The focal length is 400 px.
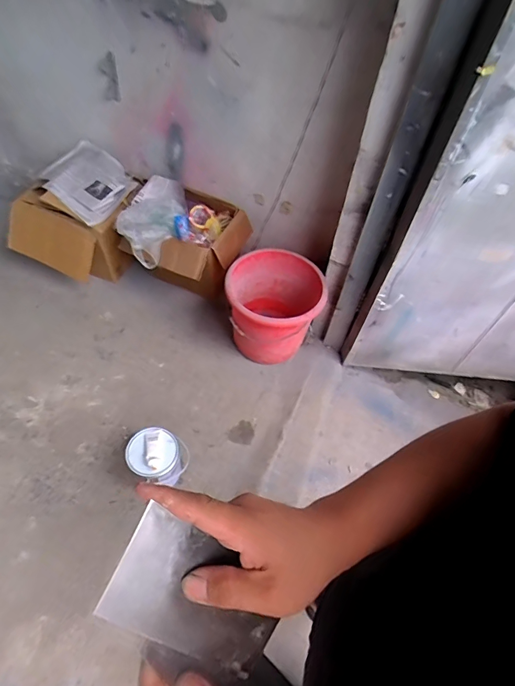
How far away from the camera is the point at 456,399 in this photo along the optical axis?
6.384ft

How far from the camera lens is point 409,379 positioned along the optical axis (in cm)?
193.8

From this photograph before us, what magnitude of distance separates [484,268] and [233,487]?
3.474 feet

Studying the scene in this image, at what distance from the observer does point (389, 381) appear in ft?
6.16

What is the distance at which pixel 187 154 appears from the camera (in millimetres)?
1736

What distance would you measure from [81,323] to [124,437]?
615 millimetres

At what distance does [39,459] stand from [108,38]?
156.3cm

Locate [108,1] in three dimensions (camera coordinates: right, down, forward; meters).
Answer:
(-0.521, -1.197, 1.391)

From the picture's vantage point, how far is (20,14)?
1574mm

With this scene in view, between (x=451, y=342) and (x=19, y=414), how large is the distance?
1662 millimetres

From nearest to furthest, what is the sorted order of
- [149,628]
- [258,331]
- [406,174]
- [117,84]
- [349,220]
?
[149,628] < [406,174] < [349,220] < [258,331] < [117,84]

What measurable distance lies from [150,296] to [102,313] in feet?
0.74

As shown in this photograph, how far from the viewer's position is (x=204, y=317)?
5.867 feet

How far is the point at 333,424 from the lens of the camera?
154.0 cm

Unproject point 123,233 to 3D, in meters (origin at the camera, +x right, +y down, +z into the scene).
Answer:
(-0.527, -0.430, 1.567)

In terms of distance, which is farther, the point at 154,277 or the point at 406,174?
the point at 154,277

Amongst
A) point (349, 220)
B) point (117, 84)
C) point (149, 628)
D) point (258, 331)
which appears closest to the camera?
point (149, 628)

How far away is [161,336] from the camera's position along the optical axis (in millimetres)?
1741

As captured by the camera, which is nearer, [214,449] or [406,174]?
[406,174]

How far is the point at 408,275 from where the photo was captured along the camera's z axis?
4.166 feet

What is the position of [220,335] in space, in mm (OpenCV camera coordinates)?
(-165, -31, 1749)

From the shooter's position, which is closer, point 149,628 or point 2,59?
point 149,628

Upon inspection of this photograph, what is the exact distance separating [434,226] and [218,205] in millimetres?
965
